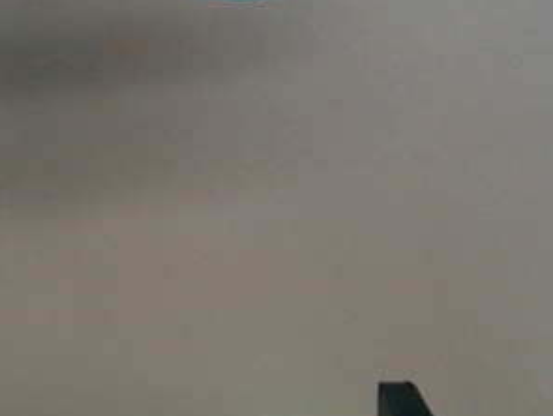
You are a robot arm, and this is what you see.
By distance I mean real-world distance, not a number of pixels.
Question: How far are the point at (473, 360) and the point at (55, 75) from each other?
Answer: 37.2 cm

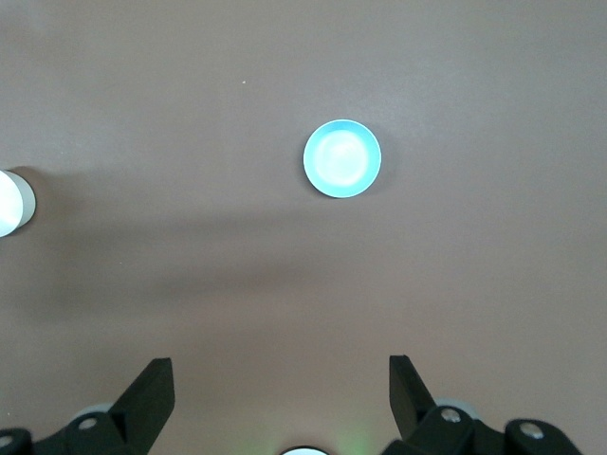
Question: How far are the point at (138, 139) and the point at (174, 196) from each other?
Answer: 11.1 cm

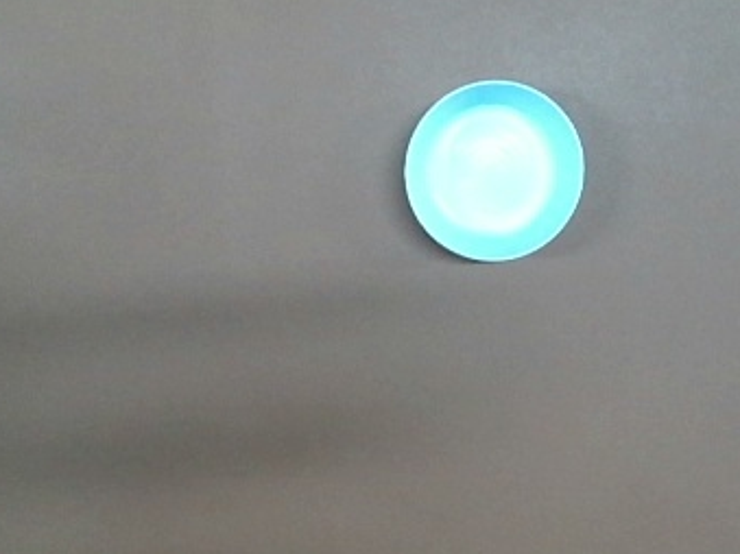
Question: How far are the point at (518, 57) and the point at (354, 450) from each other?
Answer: 31.3 cm

